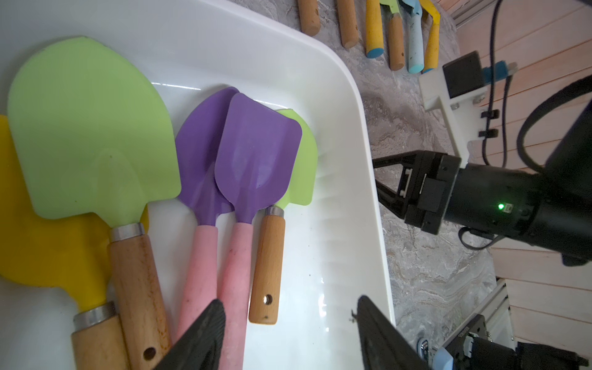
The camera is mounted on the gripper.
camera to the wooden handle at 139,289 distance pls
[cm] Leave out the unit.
12.3
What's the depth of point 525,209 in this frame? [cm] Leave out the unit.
16.3
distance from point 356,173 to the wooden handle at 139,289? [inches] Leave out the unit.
7.1
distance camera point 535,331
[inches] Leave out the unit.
21.0
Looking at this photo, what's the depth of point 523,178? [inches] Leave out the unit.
6.7
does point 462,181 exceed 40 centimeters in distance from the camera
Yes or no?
no
